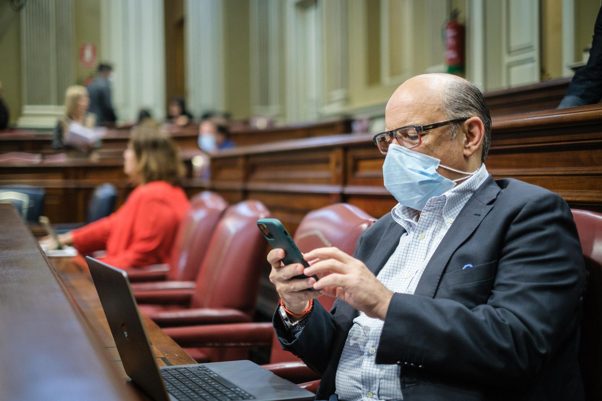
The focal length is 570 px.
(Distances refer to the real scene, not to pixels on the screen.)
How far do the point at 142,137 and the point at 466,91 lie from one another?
2632mm

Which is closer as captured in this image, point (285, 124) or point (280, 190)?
point (280, 190)

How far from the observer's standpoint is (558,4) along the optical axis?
442 centimetres

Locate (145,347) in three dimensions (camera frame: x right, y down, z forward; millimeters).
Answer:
(-231, 219, 849)

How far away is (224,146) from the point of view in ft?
23.8

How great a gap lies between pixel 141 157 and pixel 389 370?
269cm

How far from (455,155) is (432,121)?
9 cm

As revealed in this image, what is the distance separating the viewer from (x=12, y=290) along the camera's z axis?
858mm

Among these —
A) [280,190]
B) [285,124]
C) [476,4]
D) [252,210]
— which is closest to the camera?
[252,210]

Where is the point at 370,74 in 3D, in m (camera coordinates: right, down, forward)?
(1.01, -1.85, 8.34)

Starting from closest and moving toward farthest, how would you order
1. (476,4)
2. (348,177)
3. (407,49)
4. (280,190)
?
(348,177)
(280,190)
(476,4)
(407,49)

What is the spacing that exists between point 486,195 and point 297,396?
573mm

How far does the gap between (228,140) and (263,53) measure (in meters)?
4.48

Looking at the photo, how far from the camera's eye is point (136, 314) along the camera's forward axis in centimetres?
84

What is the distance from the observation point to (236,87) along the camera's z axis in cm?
1159

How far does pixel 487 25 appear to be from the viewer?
5.27 meters

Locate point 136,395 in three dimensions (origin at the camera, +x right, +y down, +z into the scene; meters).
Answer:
(-0.25, 0.30, 0.88)

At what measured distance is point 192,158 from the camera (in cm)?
645

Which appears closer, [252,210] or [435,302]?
[435,302]

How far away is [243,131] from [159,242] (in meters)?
5.07

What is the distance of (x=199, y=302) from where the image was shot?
7.84 feet

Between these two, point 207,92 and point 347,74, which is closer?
point 347,74

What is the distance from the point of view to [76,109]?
23.2 feet
